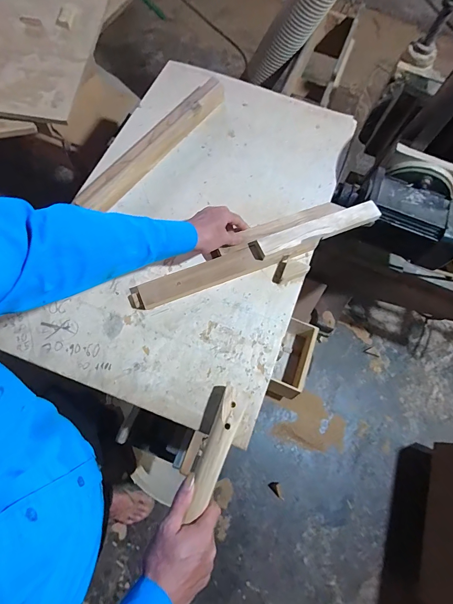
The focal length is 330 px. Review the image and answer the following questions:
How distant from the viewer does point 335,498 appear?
1.321 meters

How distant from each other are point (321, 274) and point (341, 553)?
104.0cm

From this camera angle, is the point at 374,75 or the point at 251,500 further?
the point at 374,75

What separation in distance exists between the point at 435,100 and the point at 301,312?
815mm

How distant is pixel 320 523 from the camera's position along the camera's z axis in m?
1.286

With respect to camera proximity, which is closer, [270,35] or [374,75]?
[270,35]

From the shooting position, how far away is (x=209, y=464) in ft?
1.699

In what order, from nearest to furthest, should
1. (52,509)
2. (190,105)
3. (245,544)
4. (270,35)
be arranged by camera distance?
1. (52,509)
2. (190,105)
3. (270,35)
4. (245,544)

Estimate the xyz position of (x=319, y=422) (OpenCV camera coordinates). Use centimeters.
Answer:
(39.6, 51.3, 143.2)

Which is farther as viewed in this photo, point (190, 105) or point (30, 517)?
point (190, 105)

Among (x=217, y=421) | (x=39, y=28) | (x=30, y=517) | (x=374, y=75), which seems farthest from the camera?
(x=374, y=75)

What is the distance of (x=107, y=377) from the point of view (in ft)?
1.885

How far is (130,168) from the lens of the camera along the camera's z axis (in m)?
0.675

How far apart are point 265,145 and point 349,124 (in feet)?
0.715

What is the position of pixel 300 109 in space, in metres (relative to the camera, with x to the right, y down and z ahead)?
(0.180, -0.472, 0.810)

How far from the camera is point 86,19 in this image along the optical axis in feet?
2.994

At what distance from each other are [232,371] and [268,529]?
1.003 metres

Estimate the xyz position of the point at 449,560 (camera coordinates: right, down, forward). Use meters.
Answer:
(0.741, 0.859, 1.136)

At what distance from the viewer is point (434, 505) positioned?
1.286 m

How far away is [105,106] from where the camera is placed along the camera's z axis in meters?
1.228

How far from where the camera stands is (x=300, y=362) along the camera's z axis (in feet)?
4.645

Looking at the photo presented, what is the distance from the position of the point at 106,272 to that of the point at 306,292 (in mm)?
991

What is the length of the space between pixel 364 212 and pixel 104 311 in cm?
54.7
